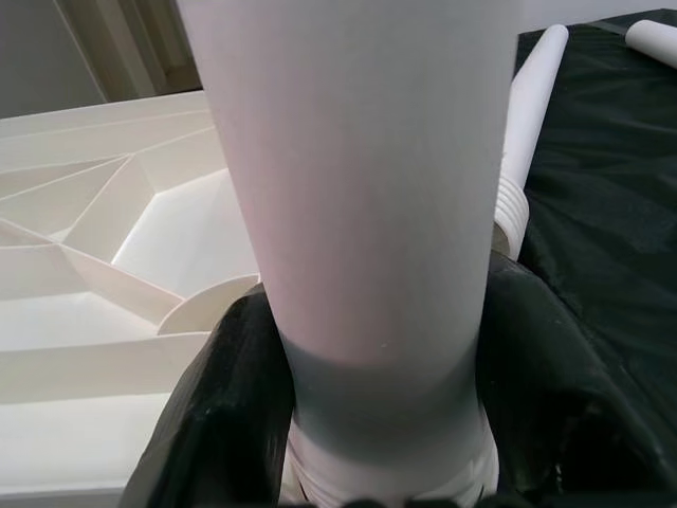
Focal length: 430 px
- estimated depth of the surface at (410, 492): 7.9 centimeters
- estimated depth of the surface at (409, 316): 5.7 centimeters
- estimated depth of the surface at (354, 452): 7.6 centimeters
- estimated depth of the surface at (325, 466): 8.1 centimeters
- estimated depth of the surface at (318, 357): 6.4 centimeters
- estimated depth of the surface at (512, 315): 6.3 centimeters
